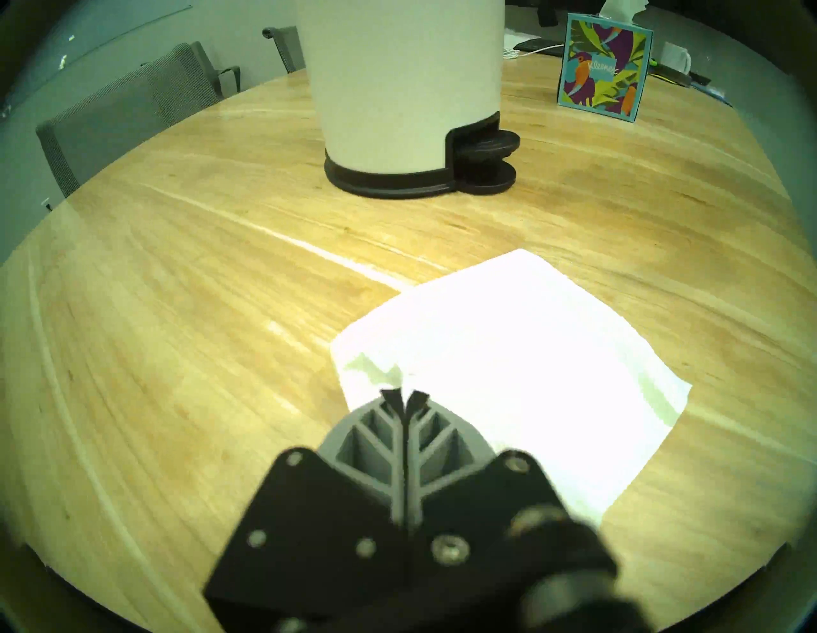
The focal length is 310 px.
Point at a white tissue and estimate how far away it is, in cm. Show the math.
Position in the image: (506, 344)
Endpoints: (383, 304), (663, 438)
Size in pixels = √((663 − 383)² + (438 − 304)²) = 310 px
Real size ≈ 15.4 cm
Depth = focal length × real size ÷ size in pixels = 310 × 15.4 ÷ 310 = 15.4 cm
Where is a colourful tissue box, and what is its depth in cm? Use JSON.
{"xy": [605, 62], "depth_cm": 32.8}
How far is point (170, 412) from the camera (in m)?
0.151
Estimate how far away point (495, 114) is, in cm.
24.4
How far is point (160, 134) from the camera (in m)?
0.562
